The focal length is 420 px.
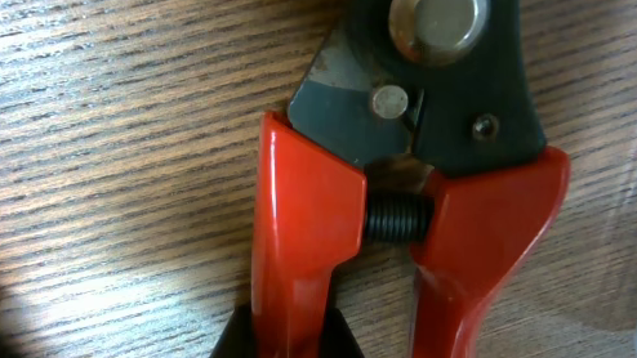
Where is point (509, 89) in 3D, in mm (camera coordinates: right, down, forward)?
(29, -14, 66)

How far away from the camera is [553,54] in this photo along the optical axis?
85 millimetres

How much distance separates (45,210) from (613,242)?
0.432 feet

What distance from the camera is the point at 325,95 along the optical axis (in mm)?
64

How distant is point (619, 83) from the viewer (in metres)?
0.09

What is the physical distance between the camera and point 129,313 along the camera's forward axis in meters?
0.09

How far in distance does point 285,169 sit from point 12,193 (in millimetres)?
53

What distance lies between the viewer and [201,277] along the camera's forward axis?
0.294ft

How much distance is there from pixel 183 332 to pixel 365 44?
0.07m

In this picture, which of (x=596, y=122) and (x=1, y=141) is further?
(x=596, y=122)

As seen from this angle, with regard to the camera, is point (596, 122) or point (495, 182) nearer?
point (495, 182)

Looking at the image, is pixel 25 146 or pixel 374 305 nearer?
pixel 25 146

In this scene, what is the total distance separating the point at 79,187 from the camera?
76 mm

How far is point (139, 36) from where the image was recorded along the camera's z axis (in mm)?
68

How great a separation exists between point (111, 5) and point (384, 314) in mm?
88

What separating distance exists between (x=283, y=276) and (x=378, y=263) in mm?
32

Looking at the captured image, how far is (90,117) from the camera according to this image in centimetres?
7.2

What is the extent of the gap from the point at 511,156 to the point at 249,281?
58mm

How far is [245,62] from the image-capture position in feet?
0.24

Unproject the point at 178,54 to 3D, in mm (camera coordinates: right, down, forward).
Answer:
(-24, -22, 71)

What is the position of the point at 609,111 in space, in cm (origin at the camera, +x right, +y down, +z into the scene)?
(6.2, -1.5, 9.3)
